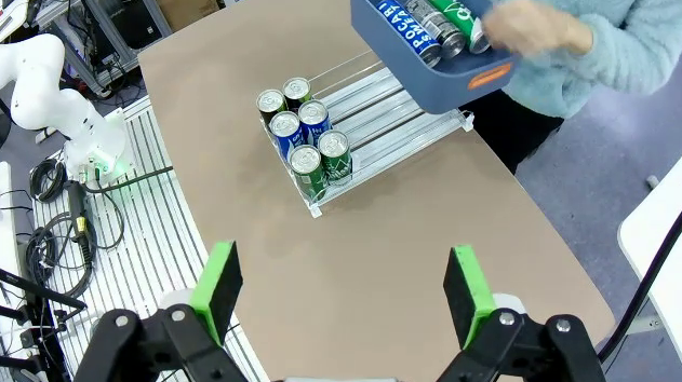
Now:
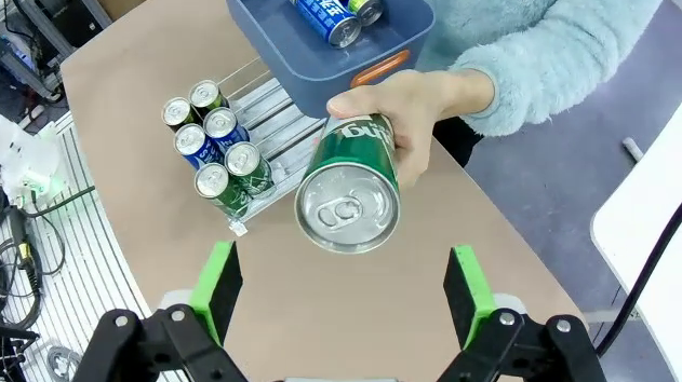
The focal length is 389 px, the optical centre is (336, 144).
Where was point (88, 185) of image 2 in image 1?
[155, 168]
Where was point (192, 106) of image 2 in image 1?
[286, 97]
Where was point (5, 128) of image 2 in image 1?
[81, 104]
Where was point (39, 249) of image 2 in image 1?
[96, 225]
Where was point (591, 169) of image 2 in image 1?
[616, 203]
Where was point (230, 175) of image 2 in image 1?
[322, 156]
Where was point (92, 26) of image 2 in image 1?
[150, 30]
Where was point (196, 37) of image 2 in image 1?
[277, 43]
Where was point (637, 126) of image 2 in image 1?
[659, 164]
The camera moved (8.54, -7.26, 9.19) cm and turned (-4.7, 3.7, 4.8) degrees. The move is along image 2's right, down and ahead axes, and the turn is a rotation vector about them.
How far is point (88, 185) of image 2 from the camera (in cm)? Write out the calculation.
Same point in image 1: (155, 168)
Lens distortion: too large to triangulate
Depth: about 84.5 cm
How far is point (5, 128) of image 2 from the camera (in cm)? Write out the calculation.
Same point in image 1: (81, 104)
Lens distortion: too large to triangulate
Depth: about 68.0 cm
